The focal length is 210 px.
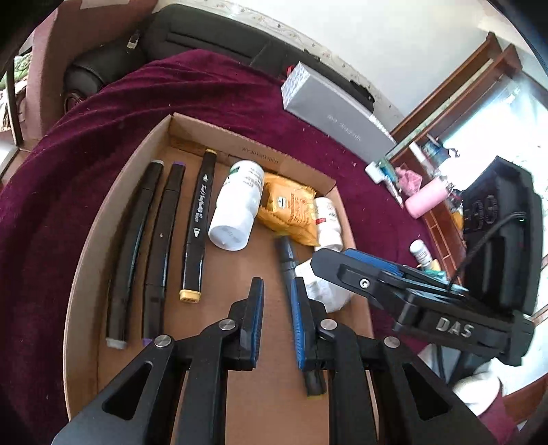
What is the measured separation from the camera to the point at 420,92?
1.205 metres

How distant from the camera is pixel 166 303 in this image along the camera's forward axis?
0.113m

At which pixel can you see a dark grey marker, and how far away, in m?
[287, 263], 0.173 m

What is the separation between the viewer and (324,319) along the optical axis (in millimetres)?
84

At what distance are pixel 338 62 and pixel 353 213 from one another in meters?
1.568

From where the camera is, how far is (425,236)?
0.522 metres

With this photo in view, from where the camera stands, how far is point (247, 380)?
4.45 inches

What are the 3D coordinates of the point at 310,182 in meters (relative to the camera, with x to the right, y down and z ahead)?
(0.041, -0.056, 0.234)

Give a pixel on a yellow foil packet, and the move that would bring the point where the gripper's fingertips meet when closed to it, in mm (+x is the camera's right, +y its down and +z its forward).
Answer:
(290, 208), offset (14, -54, 54)

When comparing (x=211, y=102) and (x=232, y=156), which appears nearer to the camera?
(x=232, y=156)

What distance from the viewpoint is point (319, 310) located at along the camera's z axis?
9.0cm

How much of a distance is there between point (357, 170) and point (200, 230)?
0.397 meters

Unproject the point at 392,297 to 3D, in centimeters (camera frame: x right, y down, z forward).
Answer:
(5.4, 3.0, 8.3)

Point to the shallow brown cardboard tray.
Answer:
(86,261)

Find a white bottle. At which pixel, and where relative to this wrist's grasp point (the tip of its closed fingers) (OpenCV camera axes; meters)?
(237, 205), offset (-0.026, -0.053, 0.014)

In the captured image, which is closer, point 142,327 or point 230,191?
point 142,327

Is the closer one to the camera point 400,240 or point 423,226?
point 400,240

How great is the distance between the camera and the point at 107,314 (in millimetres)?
83

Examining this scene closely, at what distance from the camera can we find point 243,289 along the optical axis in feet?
0.488

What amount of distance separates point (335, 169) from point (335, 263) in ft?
0.926

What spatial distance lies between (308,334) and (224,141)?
179mm
